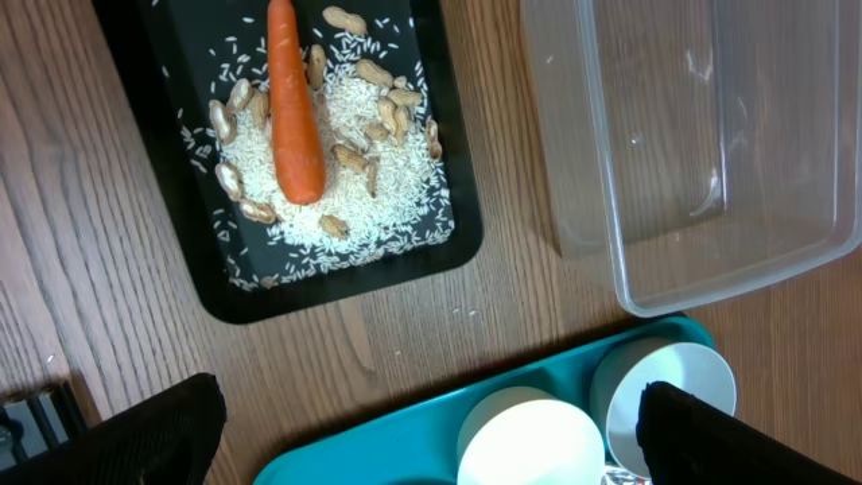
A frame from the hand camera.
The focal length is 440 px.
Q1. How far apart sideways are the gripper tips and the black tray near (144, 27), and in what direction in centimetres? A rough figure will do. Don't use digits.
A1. Left: eighteen centimetres.

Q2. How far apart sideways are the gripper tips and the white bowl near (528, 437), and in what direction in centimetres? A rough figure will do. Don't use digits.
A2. Right: eight centimetres.

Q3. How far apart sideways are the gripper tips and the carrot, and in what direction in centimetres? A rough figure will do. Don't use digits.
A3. Left: eight centimetres.

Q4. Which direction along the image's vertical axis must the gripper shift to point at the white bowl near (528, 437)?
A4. Down.

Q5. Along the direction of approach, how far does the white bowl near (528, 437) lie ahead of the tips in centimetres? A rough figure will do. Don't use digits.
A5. Seventeen centimetres.

